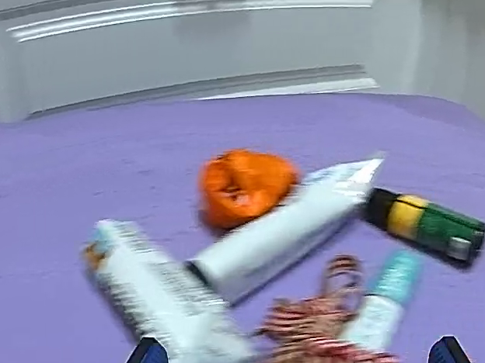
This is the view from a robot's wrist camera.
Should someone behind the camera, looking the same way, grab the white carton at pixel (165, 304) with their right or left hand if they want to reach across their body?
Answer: Right.
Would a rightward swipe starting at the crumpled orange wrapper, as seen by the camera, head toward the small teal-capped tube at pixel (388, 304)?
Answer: Yes.
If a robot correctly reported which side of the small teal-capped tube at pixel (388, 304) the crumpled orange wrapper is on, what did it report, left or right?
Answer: Left.
